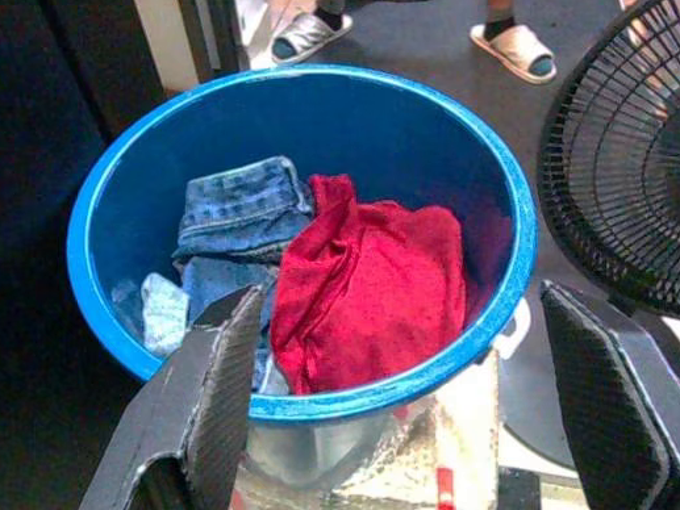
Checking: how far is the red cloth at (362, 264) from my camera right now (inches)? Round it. Around 19 inches.
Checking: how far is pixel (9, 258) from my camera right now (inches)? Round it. Around 13 inches.
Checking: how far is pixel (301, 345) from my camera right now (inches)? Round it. Around 19 inches.
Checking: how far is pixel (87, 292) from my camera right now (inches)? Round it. Around 13 inches.
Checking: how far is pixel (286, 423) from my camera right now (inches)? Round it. Around 10 inches.
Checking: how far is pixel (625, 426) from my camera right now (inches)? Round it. Around 3 inches.
